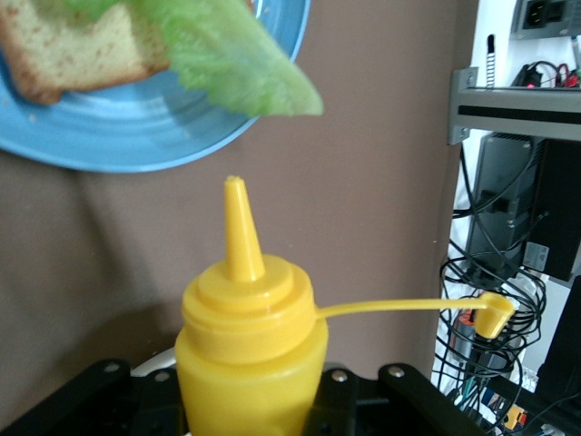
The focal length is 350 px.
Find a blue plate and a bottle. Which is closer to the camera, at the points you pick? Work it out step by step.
Blue plate: at (143, 126), depth ≈ 17.6 cm
Bottle: at (252, 338), depth ≈ 9.1 cm
Compare the depths: 9.1 < 17.6
Closer to the camera: bottle
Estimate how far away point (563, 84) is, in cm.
62.5
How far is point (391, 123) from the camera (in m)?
0.33
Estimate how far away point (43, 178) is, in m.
0.16
